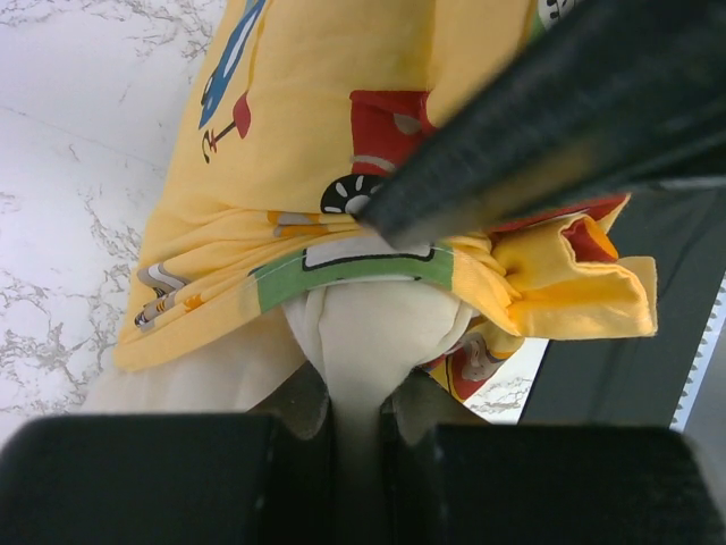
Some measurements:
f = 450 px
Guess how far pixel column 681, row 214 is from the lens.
34.3 cm or so.
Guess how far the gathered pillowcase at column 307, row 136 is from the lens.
9.8 cm or so.
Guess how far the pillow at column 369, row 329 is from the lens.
9.3 cm or so.
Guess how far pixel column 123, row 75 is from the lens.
30.9 cm or so.
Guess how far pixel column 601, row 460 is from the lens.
3.2 cm or so.
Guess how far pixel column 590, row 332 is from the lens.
10.1 cm or so.
